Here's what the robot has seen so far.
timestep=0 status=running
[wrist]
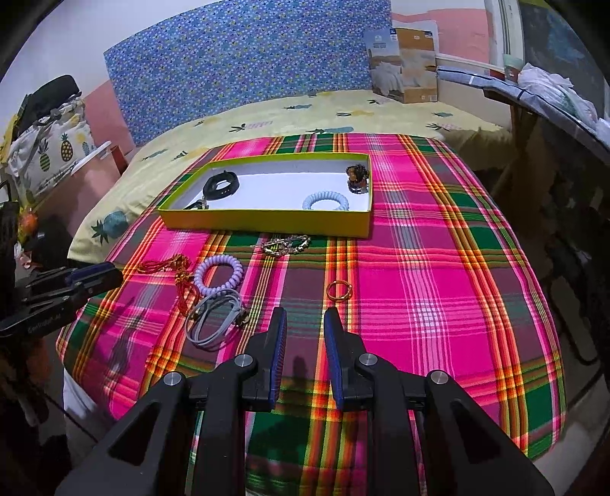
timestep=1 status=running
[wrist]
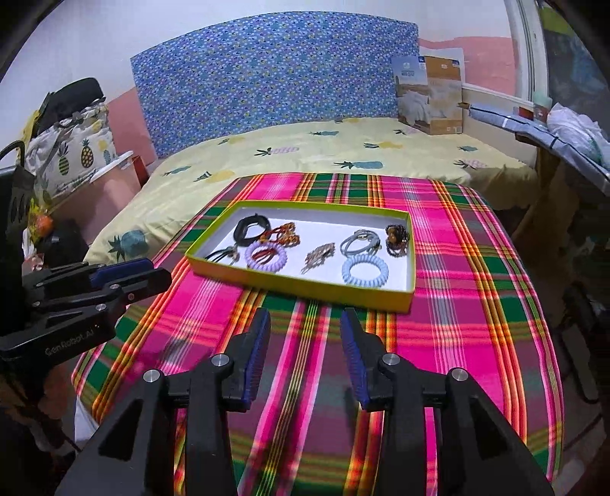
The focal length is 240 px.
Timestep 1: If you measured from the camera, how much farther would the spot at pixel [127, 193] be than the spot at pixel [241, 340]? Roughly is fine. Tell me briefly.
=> The gap is 83cm.
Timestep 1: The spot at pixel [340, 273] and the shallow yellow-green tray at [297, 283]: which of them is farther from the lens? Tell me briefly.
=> I think the spot at pixel [340, 273].
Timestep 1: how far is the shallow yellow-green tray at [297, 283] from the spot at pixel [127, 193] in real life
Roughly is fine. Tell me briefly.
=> About 118cm apart.
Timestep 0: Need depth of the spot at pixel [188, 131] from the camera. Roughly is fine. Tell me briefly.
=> I'd estimate 108cm.
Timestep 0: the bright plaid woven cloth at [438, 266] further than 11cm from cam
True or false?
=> True.
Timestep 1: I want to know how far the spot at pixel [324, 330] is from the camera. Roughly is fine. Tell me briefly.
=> The depth is 22cm.
